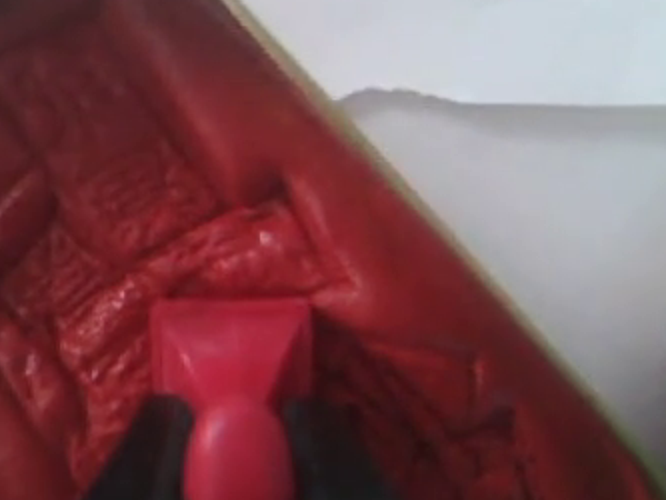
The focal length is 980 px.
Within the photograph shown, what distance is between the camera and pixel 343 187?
126 millimetres

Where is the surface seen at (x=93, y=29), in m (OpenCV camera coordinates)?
(-0.030, -0.028, 0.121)

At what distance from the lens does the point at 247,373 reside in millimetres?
102

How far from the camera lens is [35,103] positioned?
12.0cm

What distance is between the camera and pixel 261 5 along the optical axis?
0.611 ft

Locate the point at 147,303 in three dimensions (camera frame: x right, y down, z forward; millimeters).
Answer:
(-23, 7, 122)

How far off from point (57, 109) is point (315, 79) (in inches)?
2.85

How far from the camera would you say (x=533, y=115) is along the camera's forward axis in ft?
0.601

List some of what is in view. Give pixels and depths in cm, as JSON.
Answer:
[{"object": "red stamp", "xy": [231, 351], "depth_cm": 10.4}, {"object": "white paper", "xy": [589, 229], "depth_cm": 18.2}]

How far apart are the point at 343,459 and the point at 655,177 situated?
0.104 metres

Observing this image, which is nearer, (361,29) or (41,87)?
(41,87)

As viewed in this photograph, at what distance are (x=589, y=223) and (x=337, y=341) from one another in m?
0.076

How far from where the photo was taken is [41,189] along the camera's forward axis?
0.396 ft

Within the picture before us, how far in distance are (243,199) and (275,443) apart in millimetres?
39

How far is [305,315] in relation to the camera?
10.8 cm

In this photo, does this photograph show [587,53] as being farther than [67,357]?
Yes

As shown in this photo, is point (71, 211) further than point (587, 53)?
No

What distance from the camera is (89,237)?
0.122 metres
